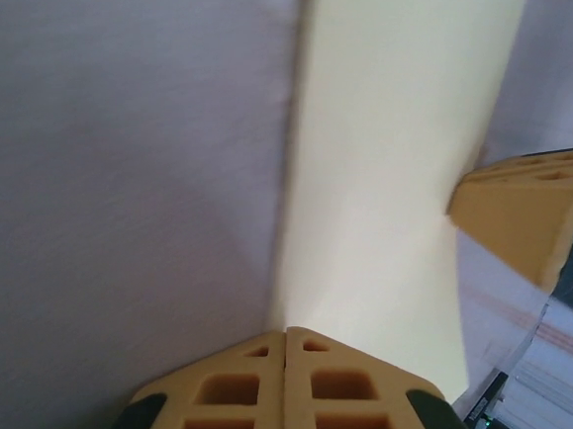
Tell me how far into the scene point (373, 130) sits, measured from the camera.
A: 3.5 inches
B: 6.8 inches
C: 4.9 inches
A
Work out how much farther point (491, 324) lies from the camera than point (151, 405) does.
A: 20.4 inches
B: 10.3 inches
B
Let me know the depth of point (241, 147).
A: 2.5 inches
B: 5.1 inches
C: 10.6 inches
A
